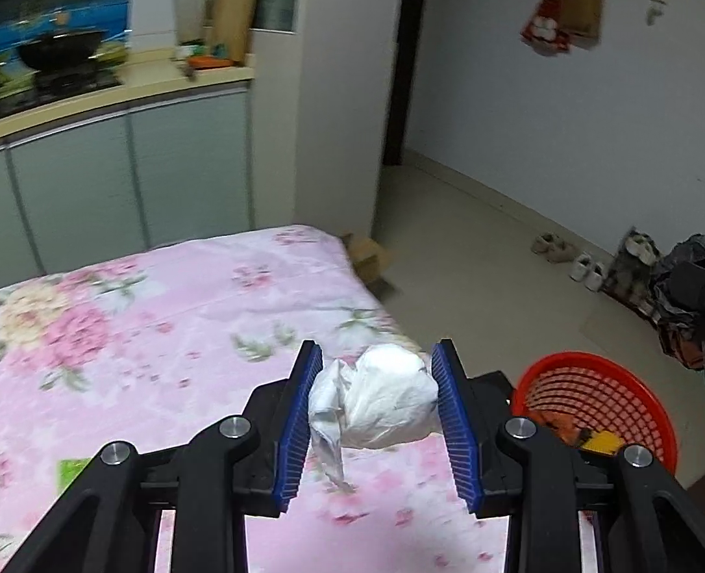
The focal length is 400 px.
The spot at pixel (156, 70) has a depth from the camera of 102.7 cm.
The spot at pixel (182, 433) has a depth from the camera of 28.4 cm.
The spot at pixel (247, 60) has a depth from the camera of 102.9 cm.
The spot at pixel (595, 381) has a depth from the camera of 40.5 cm.
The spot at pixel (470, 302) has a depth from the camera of 149.6 cm.
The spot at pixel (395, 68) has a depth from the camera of 210.9 cm.
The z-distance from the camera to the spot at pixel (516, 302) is 152.0 cm.
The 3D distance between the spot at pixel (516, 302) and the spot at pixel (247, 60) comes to 132.1 cm.
